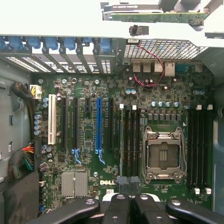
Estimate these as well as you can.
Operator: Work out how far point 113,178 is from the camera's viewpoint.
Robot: 33.2 cm
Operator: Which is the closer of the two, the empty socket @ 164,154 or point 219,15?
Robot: point 219,15
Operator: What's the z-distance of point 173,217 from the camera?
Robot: 8.5 cm
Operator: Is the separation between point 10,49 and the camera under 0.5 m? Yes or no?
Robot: yes
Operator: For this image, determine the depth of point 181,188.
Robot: 33.1 cm
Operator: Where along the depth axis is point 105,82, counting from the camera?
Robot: 33.6 cm
